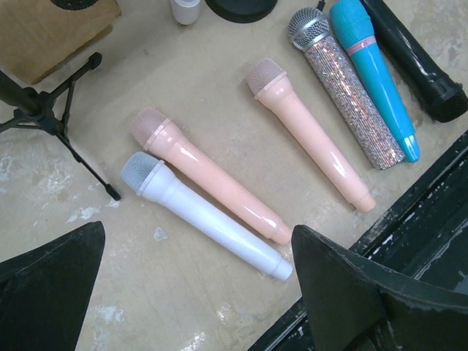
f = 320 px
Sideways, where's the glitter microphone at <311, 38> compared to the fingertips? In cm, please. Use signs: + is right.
13.1
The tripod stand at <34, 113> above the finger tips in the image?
yes
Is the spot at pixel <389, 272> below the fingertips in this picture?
yes
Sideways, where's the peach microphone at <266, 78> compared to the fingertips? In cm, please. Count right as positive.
7.1
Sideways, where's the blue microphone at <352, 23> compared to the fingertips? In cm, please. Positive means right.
18.7
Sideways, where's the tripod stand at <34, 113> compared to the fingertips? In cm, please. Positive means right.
-16.3
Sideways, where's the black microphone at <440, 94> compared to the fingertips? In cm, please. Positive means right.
30.5
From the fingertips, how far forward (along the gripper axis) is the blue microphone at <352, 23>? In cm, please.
33.7
